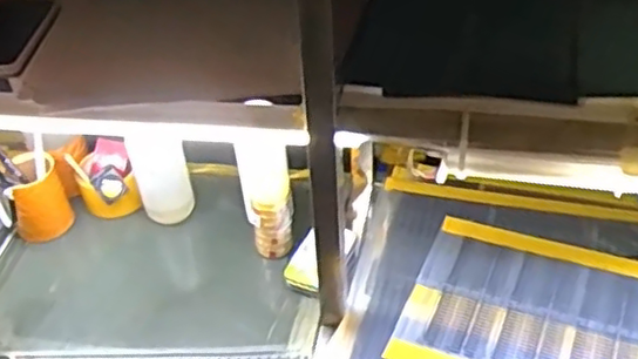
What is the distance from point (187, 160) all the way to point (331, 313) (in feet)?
1.022

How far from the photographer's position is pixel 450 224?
3.267ft

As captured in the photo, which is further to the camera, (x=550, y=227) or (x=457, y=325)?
(x=550, y=227)

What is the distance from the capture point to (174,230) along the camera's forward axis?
1.063m

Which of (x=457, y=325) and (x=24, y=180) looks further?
(x=24, y=180)

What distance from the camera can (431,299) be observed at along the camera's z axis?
908 mm

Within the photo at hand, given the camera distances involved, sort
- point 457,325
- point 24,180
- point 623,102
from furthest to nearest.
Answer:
point 24,180 → point 457,325 → point 623,102

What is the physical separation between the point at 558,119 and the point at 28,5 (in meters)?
0.610

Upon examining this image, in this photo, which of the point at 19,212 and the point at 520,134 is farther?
the point at 19,212

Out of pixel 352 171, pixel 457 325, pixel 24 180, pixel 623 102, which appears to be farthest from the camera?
pixel 352 171

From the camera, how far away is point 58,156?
98.9 cm

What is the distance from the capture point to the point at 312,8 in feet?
2.137

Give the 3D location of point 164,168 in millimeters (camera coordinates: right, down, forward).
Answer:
(-213, -14, 1017)

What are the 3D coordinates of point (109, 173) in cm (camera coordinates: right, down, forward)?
(-28.4, -0.8, 99.8)

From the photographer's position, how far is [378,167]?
1.075 metres

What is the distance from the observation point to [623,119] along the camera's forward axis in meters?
0.675

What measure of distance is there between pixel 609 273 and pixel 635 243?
2.76 inches

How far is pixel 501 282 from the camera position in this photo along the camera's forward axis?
0.927m

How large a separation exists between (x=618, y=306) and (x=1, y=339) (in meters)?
0.744

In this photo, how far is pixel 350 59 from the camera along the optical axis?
880mm

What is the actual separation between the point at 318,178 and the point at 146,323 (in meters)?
0.341

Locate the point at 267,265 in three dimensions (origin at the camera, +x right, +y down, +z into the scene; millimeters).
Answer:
(-69, 115, 980)

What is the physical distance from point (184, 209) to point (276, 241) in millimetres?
157
